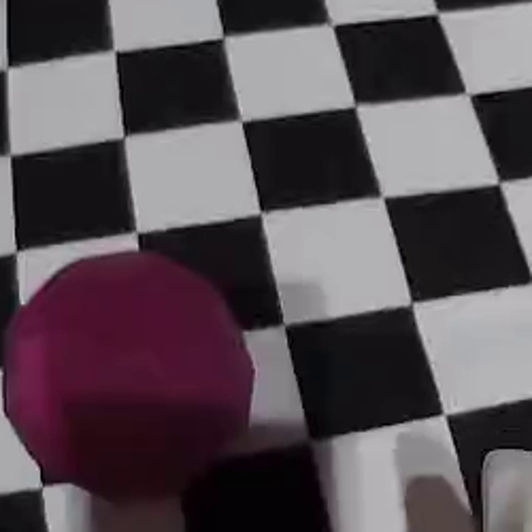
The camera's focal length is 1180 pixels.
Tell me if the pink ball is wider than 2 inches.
no
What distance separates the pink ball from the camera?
5.6 inches
